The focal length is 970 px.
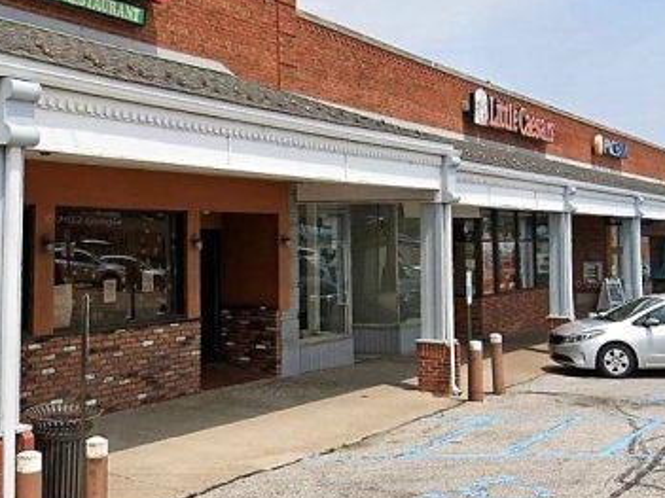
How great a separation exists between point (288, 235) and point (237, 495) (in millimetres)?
6798

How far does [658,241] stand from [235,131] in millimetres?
31758

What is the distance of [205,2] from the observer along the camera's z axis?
46.1 ft

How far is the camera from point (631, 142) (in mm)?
36876

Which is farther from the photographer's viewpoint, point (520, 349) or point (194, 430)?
point (520, 349)

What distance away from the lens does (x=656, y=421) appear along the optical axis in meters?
12.1

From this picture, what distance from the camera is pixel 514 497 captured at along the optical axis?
860 centimetres

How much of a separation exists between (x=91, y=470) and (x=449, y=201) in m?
7.88

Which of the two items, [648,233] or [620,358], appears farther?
[648,233]

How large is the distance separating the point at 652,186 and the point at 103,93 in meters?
26.4

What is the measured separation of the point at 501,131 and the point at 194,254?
13365mm

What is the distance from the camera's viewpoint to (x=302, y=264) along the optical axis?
16.3 meters

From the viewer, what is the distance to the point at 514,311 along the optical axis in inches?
898

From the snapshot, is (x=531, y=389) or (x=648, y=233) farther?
(x=648, y=233)

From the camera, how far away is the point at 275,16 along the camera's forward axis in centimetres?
1564

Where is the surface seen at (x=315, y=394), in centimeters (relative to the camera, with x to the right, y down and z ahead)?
(-24, 203, 1371)

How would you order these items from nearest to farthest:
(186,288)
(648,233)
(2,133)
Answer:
(2,133), (186,288), (648,233)

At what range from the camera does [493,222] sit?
21.7 m

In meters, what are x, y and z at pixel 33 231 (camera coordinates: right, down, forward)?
(-3.33, -0.20, 10.80)

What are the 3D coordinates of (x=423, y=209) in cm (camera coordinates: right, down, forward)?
(131, -58, 1401)

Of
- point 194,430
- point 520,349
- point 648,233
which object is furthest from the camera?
point 648,233

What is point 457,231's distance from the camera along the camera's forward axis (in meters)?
20.5

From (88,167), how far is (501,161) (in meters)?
8.72
